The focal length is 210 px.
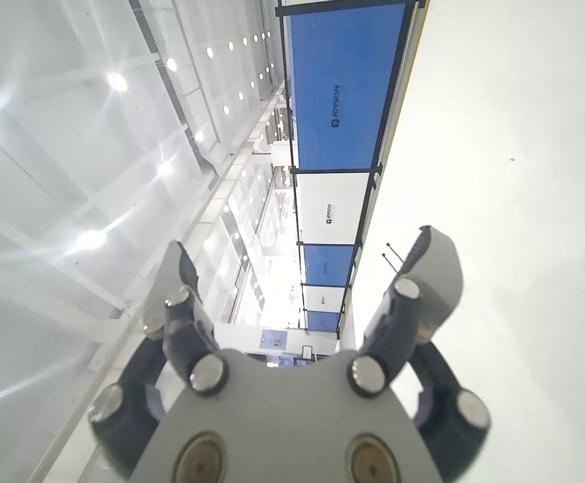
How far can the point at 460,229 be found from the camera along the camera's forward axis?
0.682ft

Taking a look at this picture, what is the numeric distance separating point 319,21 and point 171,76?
344.7 cm

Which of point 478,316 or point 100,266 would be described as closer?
point 478,316

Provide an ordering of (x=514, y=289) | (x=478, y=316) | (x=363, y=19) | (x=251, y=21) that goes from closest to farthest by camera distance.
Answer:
(x=514, y=289) → (x=478, y=316) → (x=363, y=19) → (x=251, y=21)

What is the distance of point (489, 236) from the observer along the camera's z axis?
0.544 feet

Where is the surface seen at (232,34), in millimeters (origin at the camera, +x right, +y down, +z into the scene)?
(-1278, -4477, 4214)

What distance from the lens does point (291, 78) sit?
1.212 m

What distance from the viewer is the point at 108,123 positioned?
103.92 inches

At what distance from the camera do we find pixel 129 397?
2.74 inches

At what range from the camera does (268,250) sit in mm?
5924

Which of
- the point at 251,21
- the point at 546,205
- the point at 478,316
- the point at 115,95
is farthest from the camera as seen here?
the point at 251,21

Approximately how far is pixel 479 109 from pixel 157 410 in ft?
0.943

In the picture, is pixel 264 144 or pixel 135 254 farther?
pixel 264 144

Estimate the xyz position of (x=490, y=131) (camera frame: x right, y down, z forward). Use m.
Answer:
(0.167, -0.093, 0.157)

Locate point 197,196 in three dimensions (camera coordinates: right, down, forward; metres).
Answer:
(-1.880, -0.925, 4.167)

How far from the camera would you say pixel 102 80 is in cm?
248.7

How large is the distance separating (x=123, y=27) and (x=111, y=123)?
4.073ft

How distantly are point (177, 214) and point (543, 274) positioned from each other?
436.2 centimetres

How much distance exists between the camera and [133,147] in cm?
295.0

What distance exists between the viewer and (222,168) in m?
4.659

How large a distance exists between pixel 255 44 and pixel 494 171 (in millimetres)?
6938

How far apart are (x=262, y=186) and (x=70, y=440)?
201.16 inches

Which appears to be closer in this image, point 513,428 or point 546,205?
point 546,205
